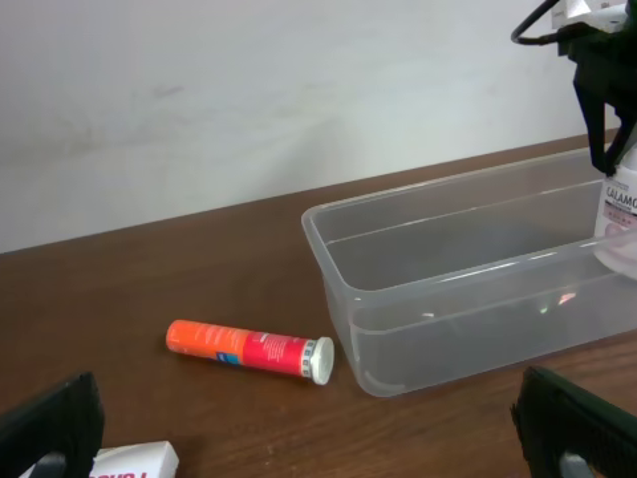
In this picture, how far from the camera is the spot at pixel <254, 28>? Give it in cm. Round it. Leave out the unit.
54
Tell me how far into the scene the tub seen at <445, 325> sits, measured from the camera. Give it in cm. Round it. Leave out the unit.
29
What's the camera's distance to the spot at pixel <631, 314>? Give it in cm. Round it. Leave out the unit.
32
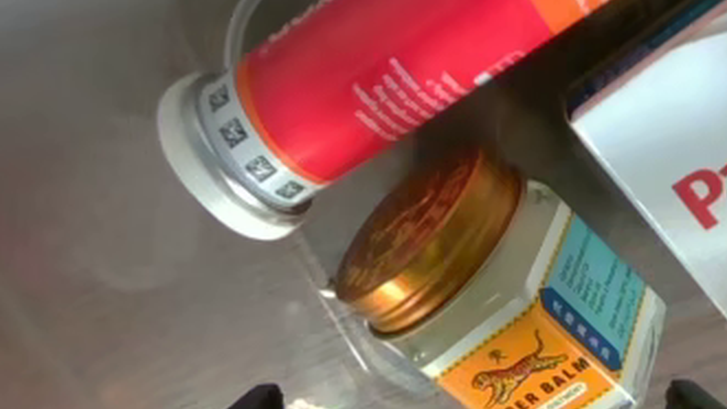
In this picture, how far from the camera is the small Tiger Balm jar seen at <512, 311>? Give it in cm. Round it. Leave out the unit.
11
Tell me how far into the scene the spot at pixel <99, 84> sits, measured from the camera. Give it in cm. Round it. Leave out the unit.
17
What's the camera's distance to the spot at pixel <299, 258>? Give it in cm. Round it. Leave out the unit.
18
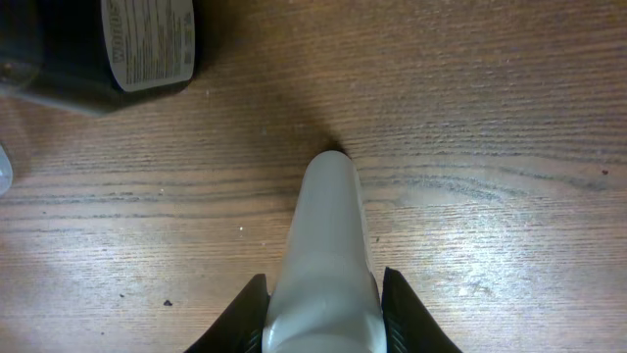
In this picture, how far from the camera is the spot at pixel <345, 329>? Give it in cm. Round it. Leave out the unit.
7
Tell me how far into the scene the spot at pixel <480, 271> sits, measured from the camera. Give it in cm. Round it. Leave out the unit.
18
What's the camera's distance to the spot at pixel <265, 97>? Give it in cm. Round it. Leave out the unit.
15
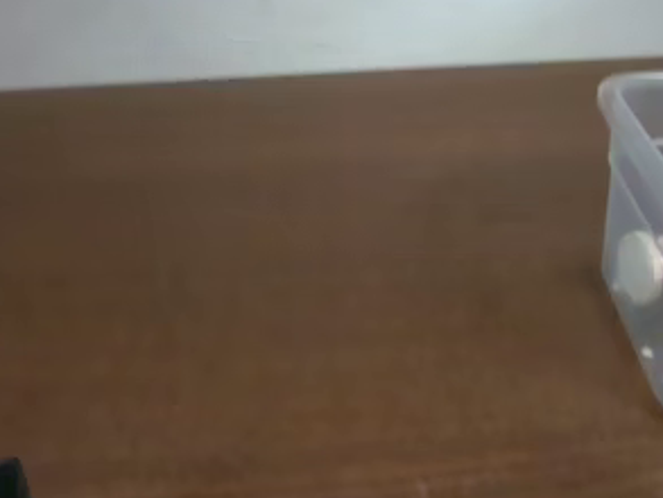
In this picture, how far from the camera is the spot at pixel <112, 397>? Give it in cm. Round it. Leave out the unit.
33
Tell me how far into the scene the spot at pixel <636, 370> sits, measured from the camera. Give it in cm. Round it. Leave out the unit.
31
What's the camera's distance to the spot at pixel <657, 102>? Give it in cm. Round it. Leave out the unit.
32
